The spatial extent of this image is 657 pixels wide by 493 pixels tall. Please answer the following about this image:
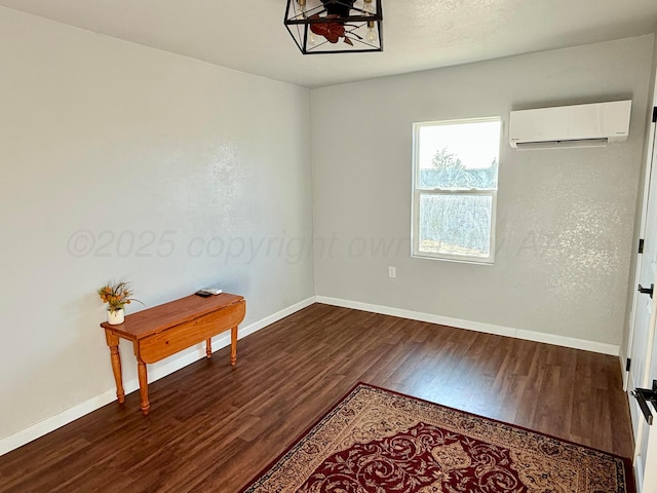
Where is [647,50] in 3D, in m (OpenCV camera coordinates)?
(2.31, -1.42, 2.96)

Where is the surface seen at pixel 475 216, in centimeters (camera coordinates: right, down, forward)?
(140, -29, 388)

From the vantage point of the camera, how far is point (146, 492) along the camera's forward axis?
202cm

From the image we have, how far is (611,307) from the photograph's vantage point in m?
3.34

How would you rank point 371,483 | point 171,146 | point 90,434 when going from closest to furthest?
point 371,483 < point 90,434 < point 171,146

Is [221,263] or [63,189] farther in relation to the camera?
[221,263]

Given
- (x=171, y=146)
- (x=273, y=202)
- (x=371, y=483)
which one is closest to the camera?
(x=371, y=483)

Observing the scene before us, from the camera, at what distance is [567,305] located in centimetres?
351

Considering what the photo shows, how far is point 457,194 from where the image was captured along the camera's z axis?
3.96 m

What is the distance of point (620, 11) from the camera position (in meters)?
2.46

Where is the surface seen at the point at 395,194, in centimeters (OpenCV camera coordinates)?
(70, -54, 426)

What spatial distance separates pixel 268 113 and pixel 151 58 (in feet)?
4.24

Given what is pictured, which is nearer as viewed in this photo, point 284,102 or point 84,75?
point 84,75

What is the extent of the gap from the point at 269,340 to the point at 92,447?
67.7 inches

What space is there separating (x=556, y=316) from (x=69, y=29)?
4217 millimetres

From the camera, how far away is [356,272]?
15.3 ft

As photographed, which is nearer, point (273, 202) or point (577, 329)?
point (577, 329)

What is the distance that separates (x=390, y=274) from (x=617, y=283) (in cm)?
202

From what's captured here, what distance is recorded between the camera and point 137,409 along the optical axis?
2748 mm

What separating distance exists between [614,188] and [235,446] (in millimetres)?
3321

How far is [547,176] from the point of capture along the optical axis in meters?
3.44

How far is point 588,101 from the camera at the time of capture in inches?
125

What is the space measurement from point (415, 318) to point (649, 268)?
90.0 inches
